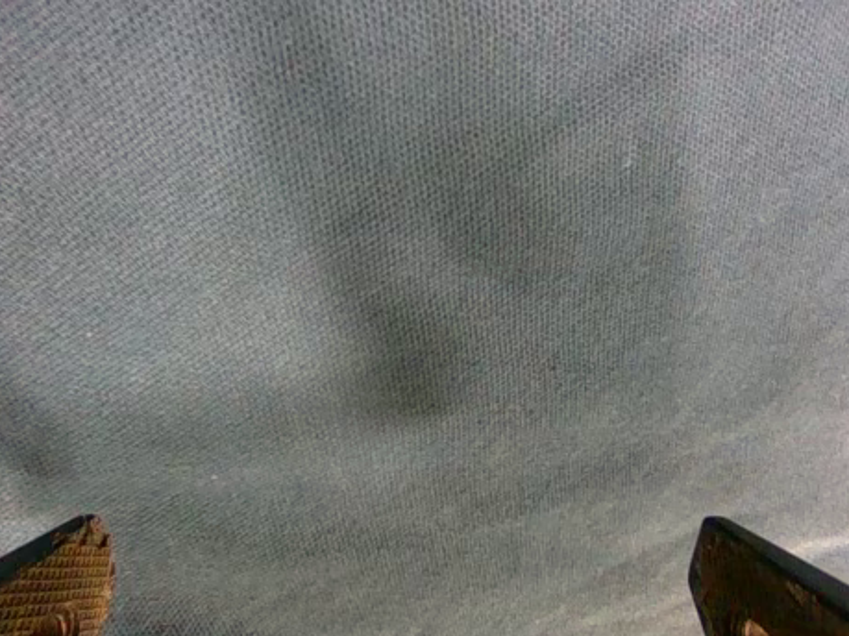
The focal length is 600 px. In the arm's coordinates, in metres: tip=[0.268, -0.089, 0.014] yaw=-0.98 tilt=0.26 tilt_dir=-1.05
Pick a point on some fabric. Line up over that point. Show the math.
Fabric: pixel (398, 294)
Spot straight below the gripper: (366, 446)
Error right in the picture ~ 0.007 m
Error up in the picture ~ 0.032 m
Picture right, in the arm's axes = (cos(yaw), sin(yaw)) = (cos(-0.98), sin(-0.98)) = (0.557, -0.830)
Picture up, in the arm's axes = (-sin(yaw), cos(yaw)) = (0.830, 0.557)
Move = error right * picture right + error up * picture up = 0.007 * (0.557, -0.830) + 0.032 * (0.830, 0.557) = (0.030, 0.012) m
New position = tip + move = (0.268, -0.089) + (0.030, 0.012) = (0.298, -0.077) m
Distance to move = sqrt(0.030**2 + 0.012**2) = 0.032 m
Lined up already (within 0.02 m)? 0.032 >= 0.02, so no
